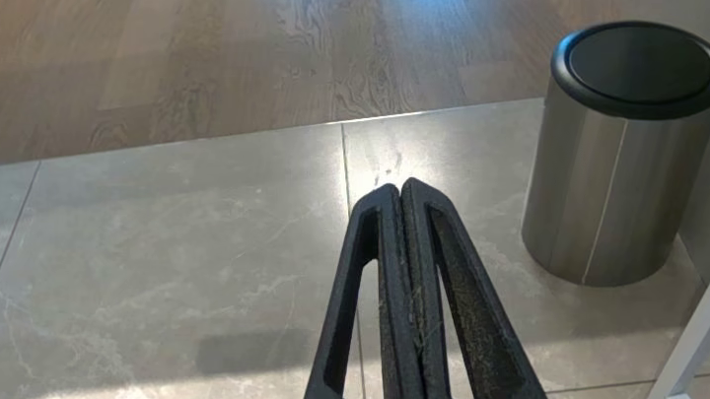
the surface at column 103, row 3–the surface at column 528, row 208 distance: 121.5 centimeters
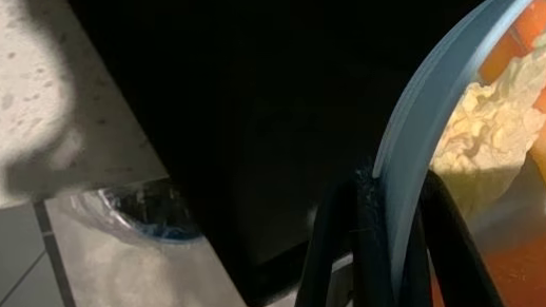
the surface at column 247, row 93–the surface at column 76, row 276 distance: 94.8 centimeters
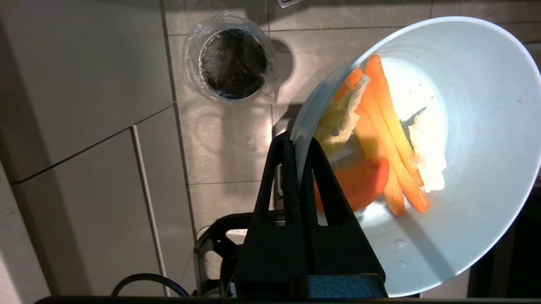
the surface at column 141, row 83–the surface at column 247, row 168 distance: 56.3 centimeters
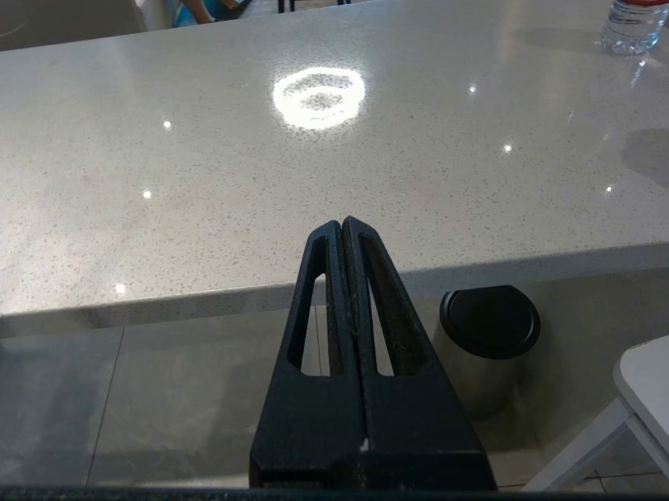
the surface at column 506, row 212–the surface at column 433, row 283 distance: 10.1 centimeters
